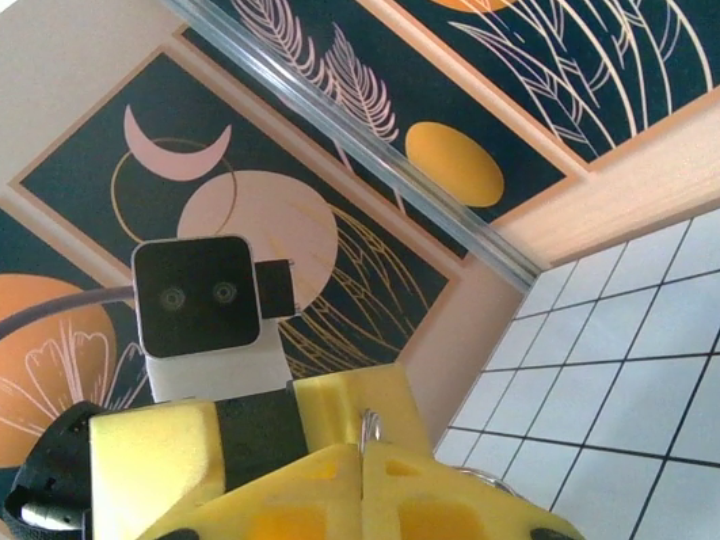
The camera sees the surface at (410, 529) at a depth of 0.067 meters.
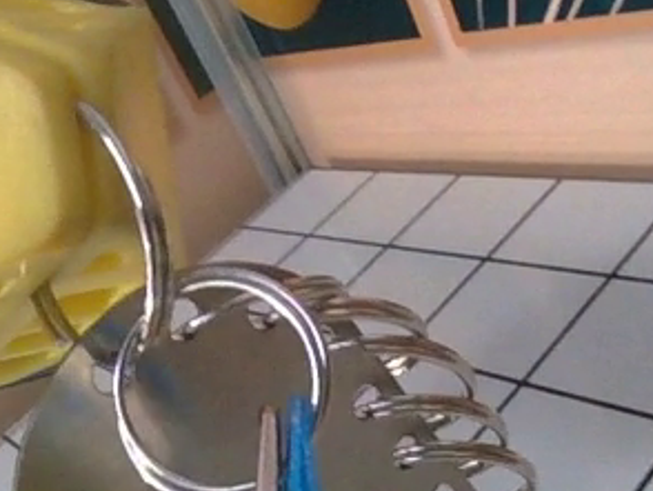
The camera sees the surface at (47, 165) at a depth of 0.072 meters.
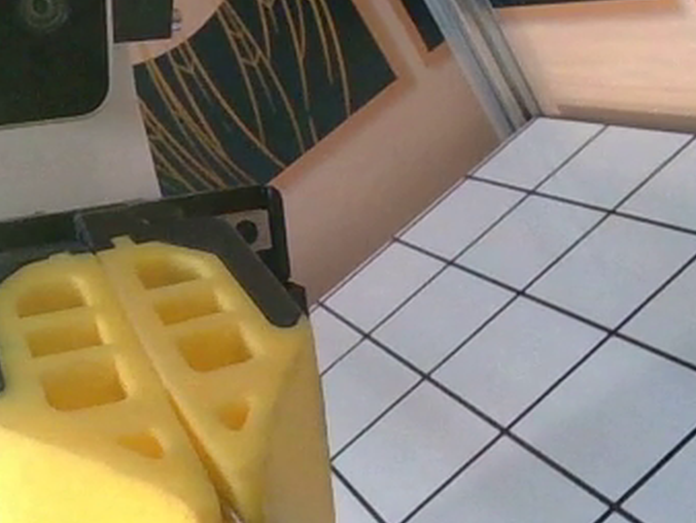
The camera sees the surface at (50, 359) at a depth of 0.111 meters.
